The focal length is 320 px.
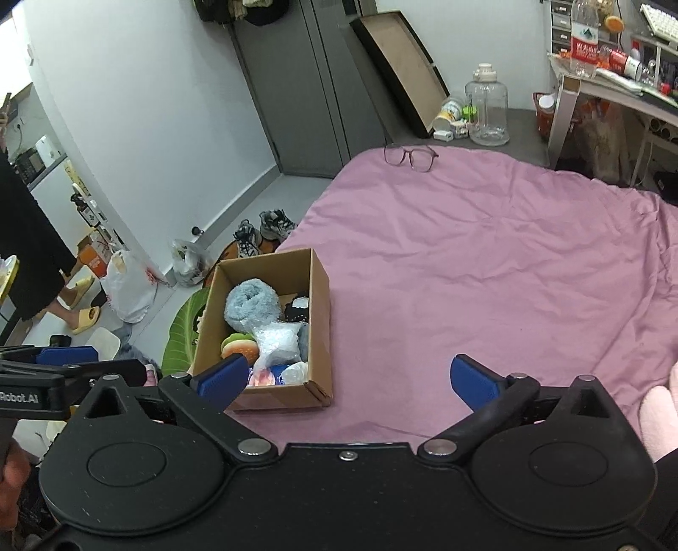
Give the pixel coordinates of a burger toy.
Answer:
(239, 348)

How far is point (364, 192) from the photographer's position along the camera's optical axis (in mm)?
650

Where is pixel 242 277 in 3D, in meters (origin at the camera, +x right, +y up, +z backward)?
(-0.164, 0.003, -0.476)

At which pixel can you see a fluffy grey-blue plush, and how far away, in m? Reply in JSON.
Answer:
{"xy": [252, 303], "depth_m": 0.426}

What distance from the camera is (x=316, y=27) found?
3.320 feet

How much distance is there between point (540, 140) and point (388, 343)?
0.778 m

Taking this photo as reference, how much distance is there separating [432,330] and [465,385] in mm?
315

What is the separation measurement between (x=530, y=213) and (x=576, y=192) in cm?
13.9

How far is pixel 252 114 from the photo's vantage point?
4.934 ft

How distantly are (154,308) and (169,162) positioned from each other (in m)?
0.673

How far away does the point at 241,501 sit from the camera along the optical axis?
4.1 cm

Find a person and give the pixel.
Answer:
[29, 237]

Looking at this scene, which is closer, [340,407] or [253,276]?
[340,407]

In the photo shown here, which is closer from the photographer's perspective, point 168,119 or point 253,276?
point 253,276

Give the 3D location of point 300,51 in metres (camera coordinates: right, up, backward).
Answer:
(-0.214, 1.025, -1.142)

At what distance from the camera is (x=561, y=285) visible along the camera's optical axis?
398 mm

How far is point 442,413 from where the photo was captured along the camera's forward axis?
33.9 centimetres

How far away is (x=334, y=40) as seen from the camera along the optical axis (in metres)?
1.036

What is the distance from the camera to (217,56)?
1.172 m

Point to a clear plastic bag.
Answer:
[275,340]

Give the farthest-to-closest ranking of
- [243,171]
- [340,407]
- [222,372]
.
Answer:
[243,171] → [340,407] → [222,372]

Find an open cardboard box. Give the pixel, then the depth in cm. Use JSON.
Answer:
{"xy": [320, 297], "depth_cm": 42.1}
